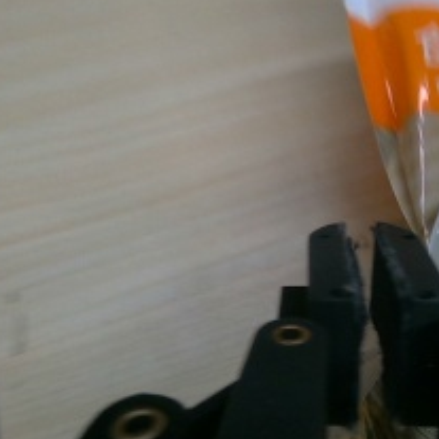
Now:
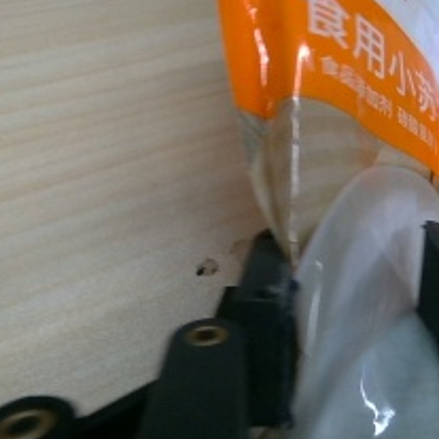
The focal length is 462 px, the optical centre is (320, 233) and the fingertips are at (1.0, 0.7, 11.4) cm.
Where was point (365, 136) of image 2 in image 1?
out of view
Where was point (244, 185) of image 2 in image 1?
[385, 178]
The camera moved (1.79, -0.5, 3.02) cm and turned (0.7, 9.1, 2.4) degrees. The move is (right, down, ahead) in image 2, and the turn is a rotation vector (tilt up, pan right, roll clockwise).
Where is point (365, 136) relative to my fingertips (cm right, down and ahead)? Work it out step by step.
Match in image 1: out of view, so can't triangulate
Depth ≈ 10.6 cm
Right of the camera = (x − centre x) × depth ÷ focal length = (365 − 320) × 10.6 ÷ 462 = 1.0 cm
Down from the camera = (y − centre y) × depth ÷ focal length = (136 − 233) × 10.6 ÷ 462 = -2.2 cm
Offset = (right, down, depth) − fingertips = (1.0, -2.2, 10.6) − (1.0, 0.7, 11.4) = (0.0, -2.9, -0.8) cm
Between the fingers? no
